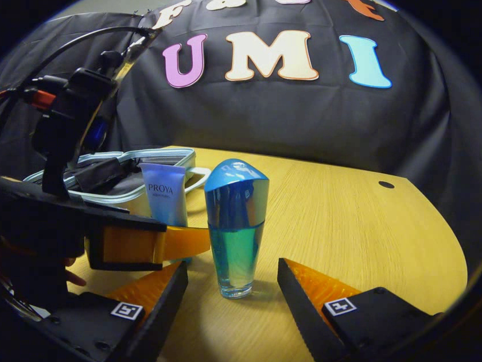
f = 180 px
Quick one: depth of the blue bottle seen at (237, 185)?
The camera is 9.9 cm from the blue bottle seen at (237, 185).
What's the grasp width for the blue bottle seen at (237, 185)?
Approximately 3.5 cm.
